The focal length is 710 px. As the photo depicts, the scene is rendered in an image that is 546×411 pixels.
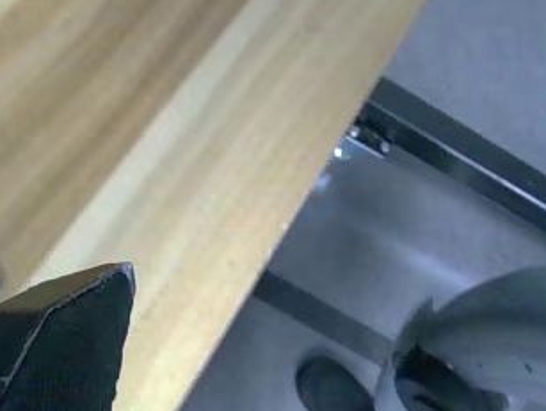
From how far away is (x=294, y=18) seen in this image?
0.250 metres

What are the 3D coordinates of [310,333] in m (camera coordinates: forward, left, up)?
(0.949, -0.051, -0.175)

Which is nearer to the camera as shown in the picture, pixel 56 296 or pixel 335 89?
pixel 56 296

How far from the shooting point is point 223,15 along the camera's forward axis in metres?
0.244

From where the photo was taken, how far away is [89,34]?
0.228 meters

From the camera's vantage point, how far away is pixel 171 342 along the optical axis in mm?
198

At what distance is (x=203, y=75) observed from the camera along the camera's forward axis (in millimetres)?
233

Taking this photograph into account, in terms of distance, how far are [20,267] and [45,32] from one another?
76 mm

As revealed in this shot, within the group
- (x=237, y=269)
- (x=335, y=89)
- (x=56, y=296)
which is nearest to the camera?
(x=56, y=296)

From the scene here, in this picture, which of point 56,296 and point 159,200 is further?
point 159,200

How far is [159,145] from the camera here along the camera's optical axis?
22.1 cm

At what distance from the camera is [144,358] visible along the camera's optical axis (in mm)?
195

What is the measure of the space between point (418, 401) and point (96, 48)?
38.6 centimetres

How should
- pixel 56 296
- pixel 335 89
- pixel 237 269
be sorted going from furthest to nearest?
1. pixel 335 89
2. pixel 237 269
3. pixel 56 296

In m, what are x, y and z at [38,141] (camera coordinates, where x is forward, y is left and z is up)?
(0.211, 0.069, 0.019)

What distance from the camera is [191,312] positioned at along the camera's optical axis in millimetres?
203

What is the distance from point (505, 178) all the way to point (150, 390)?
2.698ft

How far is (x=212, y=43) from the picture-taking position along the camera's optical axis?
0.782 feet

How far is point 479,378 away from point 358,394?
36.3 centimetres

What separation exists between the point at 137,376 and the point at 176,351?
0.013 m

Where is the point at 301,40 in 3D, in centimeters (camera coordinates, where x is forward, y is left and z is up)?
(24.8, -1.0, 5.8)

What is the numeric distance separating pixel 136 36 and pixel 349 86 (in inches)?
2.90
